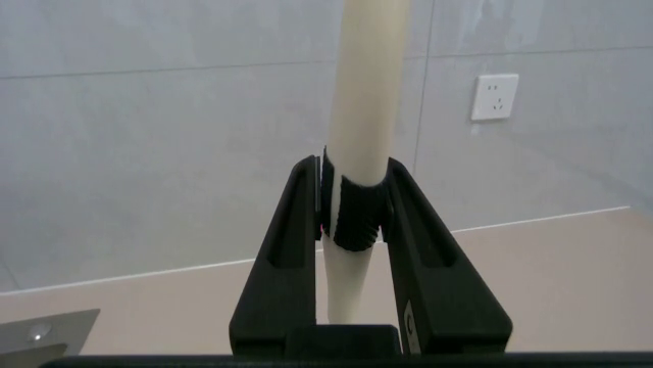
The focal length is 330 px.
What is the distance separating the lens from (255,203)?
0.624m

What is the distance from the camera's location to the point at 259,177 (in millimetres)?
603

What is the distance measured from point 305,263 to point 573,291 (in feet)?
2.445

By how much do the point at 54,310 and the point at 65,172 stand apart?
249mm

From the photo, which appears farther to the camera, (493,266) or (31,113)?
(493,266)

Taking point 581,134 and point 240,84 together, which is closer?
point 240,84

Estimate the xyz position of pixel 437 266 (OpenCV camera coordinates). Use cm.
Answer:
(2.6, 1.8, 7.6)

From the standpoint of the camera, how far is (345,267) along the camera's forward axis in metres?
0.106

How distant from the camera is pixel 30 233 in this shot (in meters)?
0.554

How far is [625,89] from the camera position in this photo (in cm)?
71.1

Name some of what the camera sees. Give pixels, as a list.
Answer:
- knife (372,83)

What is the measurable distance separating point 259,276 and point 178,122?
526mm

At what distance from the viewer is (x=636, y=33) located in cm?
65.4

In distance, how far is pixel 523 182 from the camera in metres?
0.760

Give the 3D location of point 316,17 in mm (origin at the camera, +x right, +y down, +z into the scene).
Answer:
(-13, -265, 511)

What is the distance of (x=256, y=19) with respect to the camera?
1.618ft

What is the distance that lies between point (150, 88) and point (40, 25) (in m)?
0.146

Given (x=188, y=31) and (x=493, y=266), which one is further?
(x=493, y=266)
